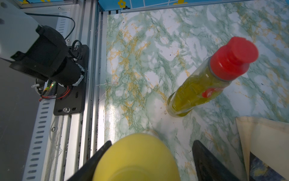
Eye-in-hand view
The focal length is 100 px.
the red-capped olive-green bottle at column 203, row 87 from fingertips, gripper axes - right: 6.2 cm, then up: 3.6 cm, then forward: 4.5 cm
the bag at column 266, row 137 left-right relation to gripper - right
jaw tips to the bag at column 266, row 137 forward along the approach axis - 6.2 cm
